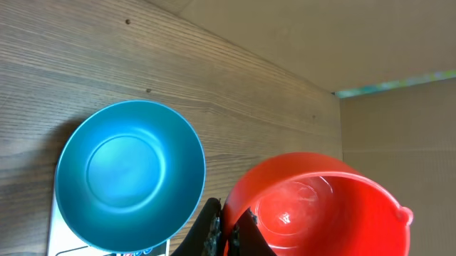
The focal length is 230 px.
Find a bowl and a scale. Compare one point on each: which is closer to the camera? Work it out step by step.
Bowl: pixel (130, 171), depth ≈ 31.1 cm
Scale: pixel (65, 244), depth ≈ 26.8 cm
Compare the depths: 26.8 < 31.1
Closer to the camera: scale
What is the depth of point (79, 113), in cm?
31.0
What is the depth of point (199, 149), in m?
0.31
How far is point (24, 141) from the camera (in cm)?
26.9
